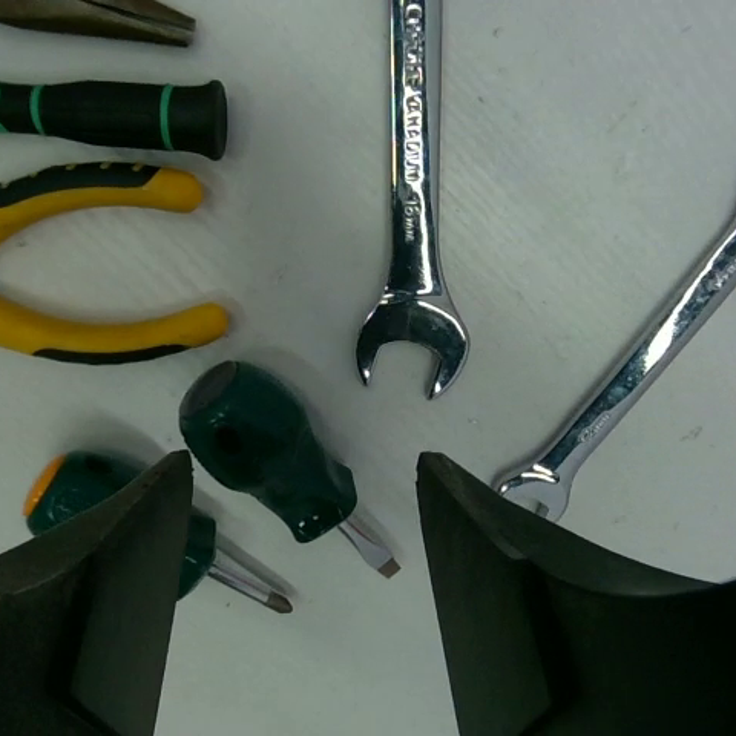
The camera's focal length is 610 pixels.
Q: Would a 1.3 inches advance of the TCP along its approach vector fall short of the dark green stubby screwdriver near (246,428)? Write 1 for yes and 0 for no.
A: 0
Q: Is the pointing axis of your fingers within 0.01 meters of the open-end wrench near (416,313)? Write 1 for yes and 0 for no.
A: 0
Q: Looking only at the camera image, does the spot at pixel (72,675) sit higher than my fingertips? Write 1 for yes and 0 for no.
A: 0.
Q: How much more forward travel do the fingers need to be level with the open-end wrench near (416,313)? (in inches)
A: 2.0 inches along the approach axis.
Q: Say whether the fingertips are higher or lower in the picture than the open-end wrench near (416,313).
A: The fingertips are lower in the picture.
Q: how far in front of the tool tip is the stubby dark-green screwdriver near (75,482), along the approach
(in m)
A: Looks like 0.014 meters.
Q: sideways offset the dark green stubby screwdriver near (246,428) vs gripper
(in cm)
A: From here, 1.5 centimeters left.
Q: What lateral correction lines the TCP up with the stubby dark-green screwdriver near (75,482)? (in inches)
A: 2.7 inches left, more or less.
